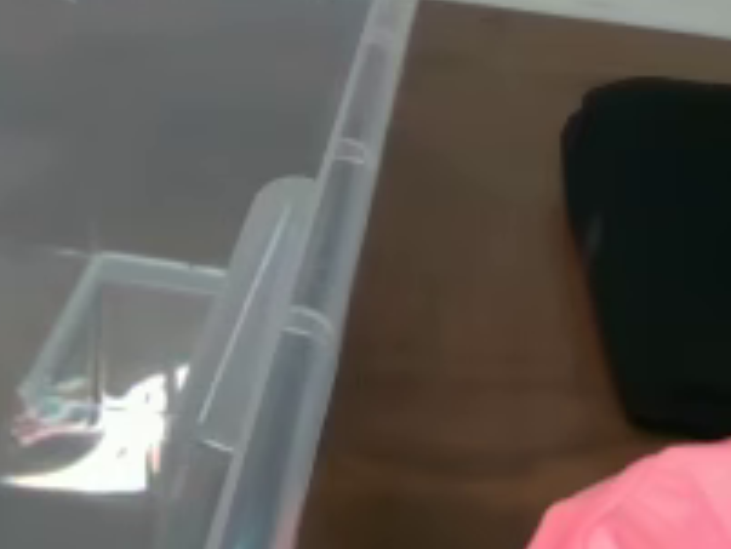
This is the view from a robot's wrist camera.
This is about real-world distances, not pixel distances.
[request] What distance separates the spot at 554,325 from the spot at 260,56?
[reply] 13.4 cm
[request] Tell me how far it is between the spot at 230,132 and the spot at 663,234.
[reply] 14.6 cm
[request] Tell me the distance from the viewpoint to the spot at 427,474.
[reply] 34.0 cm
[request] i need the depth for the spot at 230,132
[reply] 36.6 cm
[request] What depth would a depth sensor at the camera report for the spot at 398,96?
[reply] 51.7 cm
